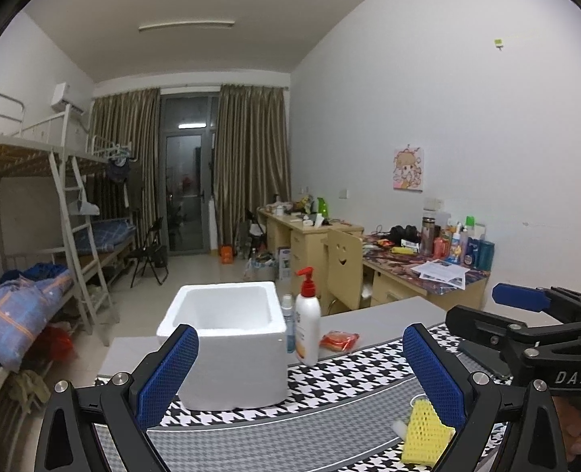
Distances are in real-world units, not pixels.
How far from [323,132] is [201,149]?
6.521 ft

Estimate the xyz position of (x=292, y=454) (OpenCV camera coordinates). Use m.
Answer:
(0.000, 0.297, 0.242)

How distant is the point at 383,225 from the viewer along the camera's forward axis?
73.79 inches

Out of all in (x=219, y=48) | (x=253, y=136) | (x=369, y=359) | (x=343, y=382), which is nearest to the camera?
(x=343, y=382)

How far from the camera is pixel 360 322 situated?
0.60 m

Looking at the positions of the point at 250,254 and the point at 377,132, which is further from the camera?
the point at 250,254

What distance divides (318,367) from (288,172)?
3.72 metres

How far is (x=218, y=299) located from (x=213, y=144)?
3726 mm

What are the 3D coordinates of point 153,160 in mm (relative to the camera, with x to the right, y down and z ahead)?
(-2061, -1168, 3215)

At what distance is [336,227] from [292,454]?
1.95 meters

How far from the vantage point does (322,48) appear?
8.325 feet

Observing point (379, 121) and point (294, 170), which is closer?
point (379, 121)

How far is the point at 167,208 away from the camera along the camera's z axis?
360.5cm

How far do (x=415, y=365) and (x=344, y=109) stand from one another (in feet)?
8.55

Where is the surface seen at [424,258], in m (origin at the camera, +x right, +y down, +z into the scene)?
(0.702, 0.112, 1.167)

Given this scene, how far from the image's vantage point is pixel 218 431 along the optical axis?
274mm

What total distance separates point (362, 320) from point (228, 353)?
42.3 cm

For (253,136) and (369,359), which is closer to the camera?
(369,359)

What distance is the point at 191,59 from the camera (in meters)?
2.83

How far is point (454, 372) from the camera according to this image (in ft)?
0.21

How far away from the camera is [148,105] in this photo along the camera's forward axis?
2977 mm

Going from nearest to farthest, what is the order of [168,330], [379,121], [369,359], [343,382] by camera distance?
[168,330] → [343,382] → [369,359] → [379,121]

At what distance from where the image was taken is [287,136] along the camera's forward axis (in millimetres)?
3854
